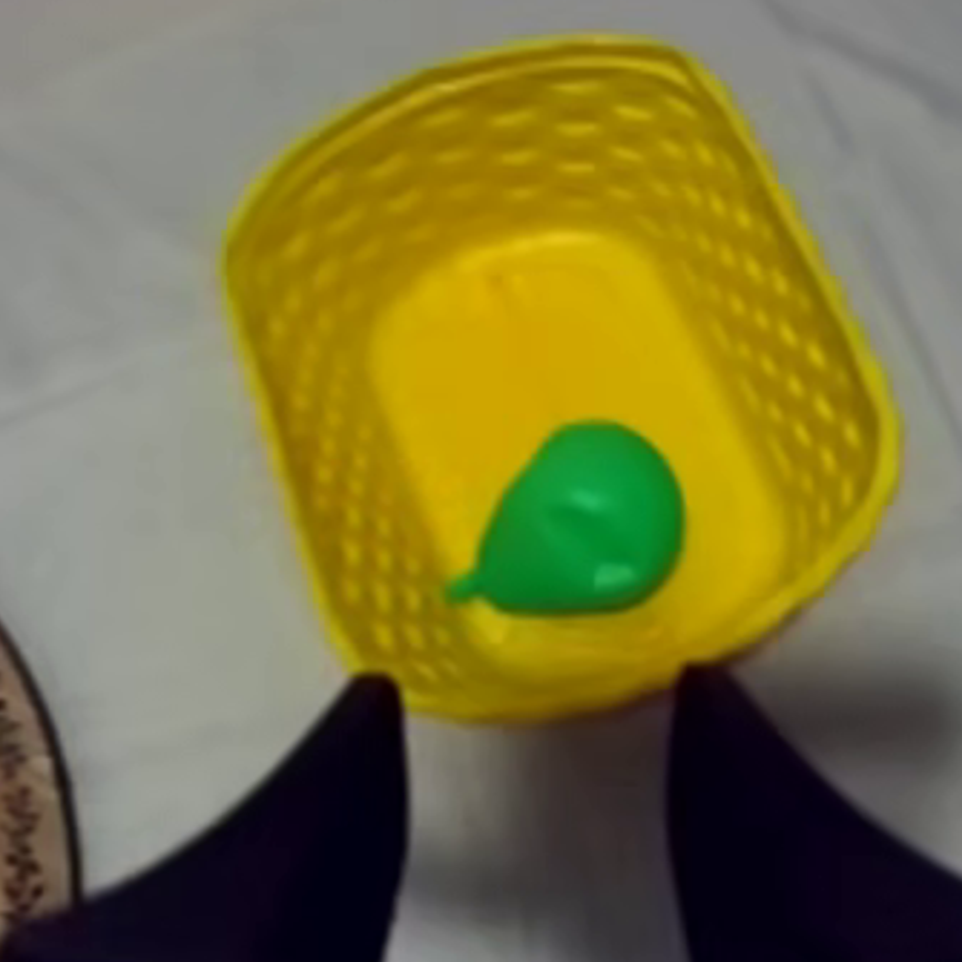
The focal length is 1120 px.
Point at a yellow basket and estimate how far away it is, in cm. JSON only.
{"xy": [305, 199], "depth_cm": 37.0}
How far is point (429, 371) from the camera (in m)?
0.434
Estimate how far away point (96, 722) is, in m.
0.402
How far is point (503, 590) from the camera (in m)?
0.387
